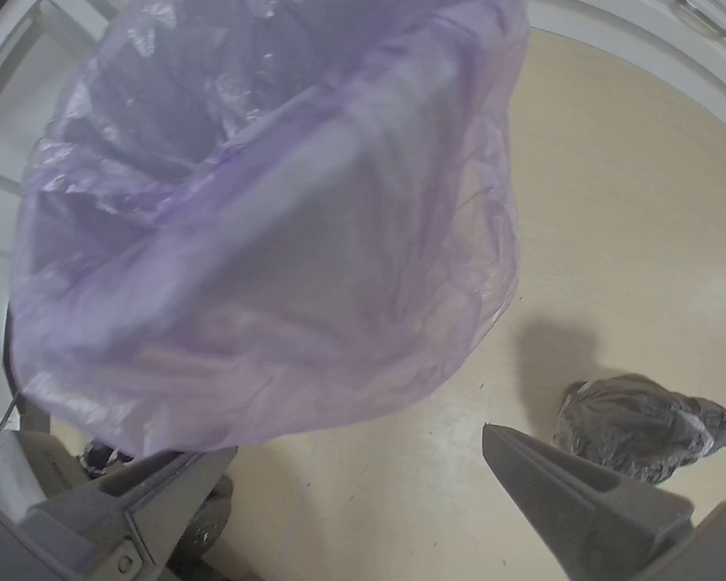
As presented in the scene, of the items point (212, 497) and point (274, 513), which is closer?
point (212, 497)

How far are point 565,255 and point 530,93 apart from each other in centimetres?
23.3

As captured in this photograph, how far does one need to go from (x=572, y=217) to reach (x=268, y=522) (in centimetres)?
50.4

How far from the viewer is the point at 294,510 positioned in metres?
0.250

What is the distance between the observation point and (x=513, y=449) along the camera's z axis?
0.068m

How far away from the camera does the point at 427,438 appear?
241mm

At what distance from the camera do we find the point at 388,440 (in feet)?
0.813

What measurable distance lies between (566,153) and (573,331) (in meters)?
0.212

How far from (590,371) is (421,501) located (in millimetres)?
219

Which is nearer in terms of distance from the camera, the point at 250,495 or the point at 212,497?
the point at 212,497

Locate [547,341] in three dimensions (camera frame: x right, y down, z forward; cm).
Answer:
(18.3, 4.9, 23.4)

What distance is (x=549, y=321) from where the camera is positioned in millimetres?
236

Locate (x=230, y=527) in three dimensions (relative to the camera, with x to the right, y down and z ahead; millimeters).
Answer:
(-175, 317, 259)

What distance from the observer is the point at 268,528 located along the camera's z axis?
0.251 m

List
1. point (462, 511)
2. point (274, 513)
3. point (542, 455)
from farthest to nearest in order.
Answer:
1. point (274, 513)
2. point (462, 511)
3. point (542, 455)

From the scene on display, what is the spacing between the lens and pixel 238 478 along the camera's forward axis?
270mm

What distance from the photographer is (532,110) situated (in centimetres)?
27.6

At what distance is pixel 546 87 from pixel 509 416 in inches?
16.79

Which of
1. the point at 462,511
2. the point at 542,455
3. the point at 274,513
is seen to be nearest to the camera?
the point at 542,455

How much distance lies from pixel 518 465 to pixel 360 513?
26.0cm

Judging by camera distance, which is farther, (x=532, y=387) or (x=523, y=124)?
(x=523, y=124)

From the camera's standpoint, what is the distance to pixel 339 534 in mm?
236

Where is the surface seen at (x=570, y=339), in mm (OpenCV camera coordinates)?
(210, 47, 228)
